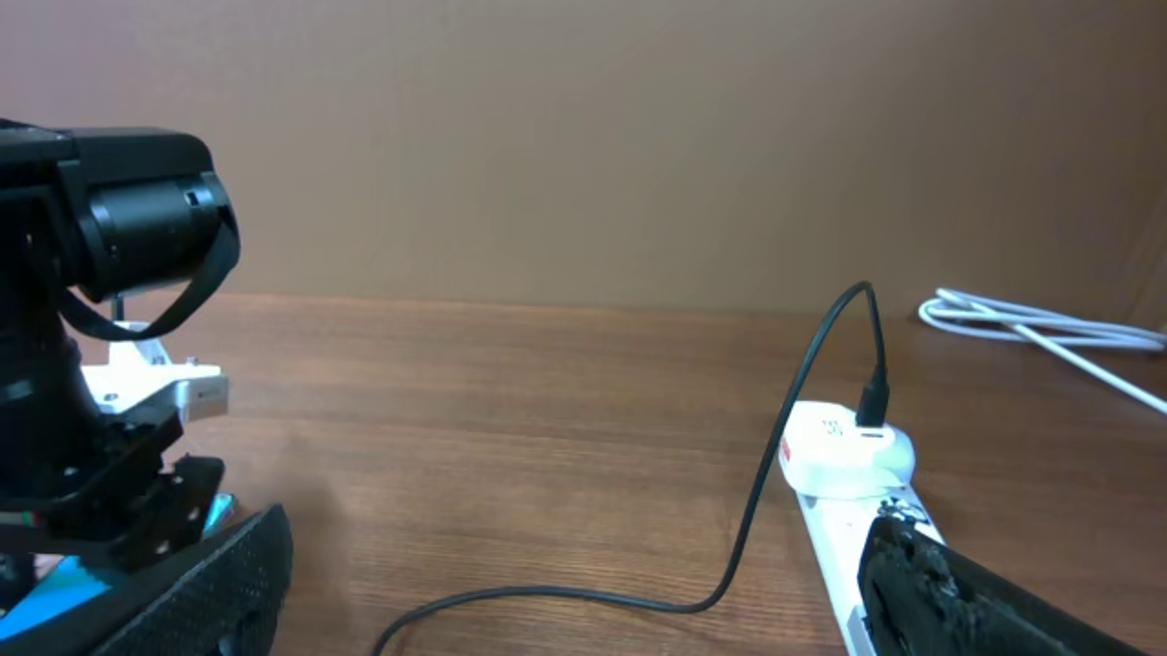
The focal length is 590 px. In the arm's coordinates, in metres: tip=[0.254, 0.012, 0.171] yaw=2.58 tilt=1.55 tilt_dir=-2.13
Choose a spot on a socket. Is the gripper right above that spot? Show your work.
Socket: at (843, 465)
Where the gripper would land: below the picture
Offset right in the picture ≈ 0.148 m
Offset up in the picture ≈ 0.191 m
Picture right, in the arm's axes = (cos(yaw), sin(yaw)) = (cos(2.58), sin(2.58)) = (-0.846, 0.533)
Picture up, in the arm's axes = (-sin(yaw), cos(yaw)) = (-0.533, -0.846)
Move = offset right * picture right + offset up * picture up = 0.148 * (-0.846, 0.533) + 0.191 * (-0.533, -0.846) = (-0.227, -0.083) m
New position = tip + move = (0.254, 0.012) + (-0.227, -0.083) = (0.027, -0.071) m
Distance to move = sqrt((-0.227)^2 + (-0.083)^2) = 0.242 m
Lined up (within 0.02 m)? 0.242 >= 0.02, so no
